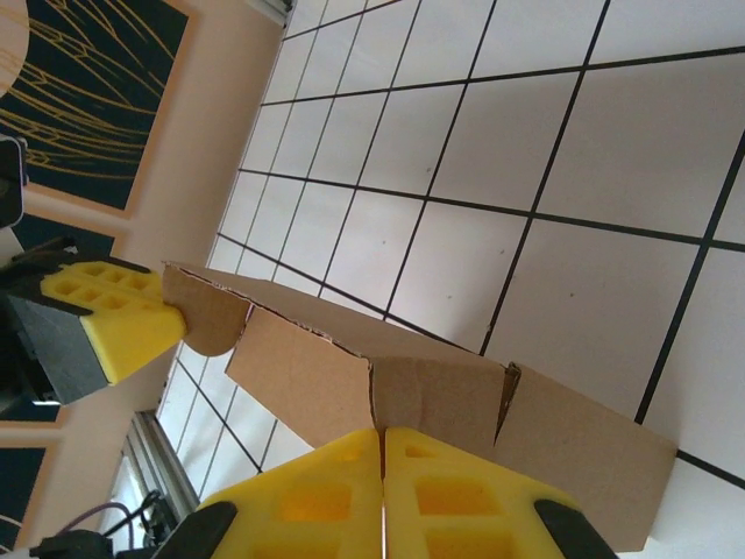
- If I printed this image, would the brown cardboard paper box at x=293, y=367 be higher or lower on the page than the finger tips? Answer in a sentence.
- In the image, the brown cardboard paper box at x=293, y=367 appears higher than the finger tips.
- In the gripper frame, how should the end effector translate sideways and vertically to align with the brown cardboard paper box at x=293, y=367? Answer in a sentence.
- Aligning the claw with the brown cardboard paper box at x=293, y=367 in the gripper's frame takes 34 millimetres to the left and 40 millimetres down.
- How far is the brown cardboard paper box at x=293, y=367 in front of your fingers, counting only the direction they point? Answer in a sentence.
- That'd be 83 millimetres.
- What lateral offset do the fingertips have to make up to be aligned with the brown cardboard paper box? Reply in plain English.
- 34 millimetres to the left to line up with the brown cardboard paper box.
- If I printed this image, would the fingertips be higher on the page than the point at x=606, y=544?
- Yes.
